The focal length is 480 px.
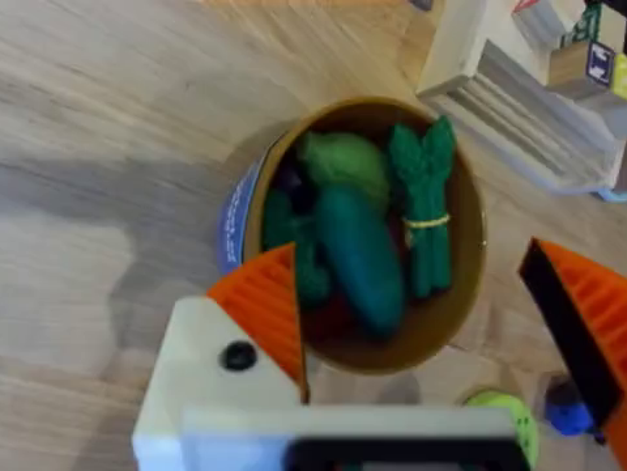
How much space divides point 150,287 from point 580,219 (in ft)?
1.312

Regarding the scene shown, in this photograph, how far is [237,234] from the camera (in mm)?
227

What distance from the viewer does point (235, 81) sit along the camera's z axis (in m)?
0.302

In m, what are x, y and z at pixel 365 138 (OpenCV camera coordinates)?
(0.028, -0.052, 0.257)

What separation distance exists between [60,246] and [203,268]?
0.262 ft

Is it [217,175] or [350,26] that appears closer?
[217,175]

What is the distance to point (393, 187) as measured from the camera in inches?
10.28

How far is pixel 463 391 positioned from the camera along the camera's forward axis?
15.40 inches

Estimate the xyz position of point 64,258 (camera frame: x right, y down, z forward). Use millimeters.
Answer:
(-136, 12, 255)

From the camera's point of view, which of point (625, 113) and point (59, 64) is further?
point (625, 113)

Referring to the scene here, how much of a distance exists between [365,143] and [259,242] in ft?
0.254

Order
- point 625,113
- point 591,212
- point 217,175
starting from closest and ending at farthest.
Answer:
point 217,175, point 625,113, point 591,212

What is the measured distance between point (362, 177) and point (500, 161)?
8.43 inches

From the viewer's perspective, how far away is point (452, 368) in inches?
15.20

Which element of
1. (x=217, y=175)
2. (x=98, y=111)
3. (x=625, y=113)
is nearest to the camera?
(x=98, y=111)

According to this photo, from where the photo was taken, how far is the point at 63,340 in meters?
0.254

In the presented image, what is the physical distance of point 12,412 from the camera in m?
0.242

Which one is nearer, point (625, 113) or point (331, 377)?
point (331, 377)

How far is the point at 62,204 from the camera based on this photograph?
25.4 centimetres

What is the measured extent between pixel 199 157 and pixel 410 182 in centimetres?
13.0

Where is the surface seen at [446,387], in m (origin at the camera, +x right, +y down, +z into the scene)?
(0.106, 0.122, 0.383)

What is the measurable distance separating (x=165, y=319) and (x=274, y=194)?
103mm

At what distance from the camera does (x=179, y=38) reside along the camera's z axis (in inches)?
11.25
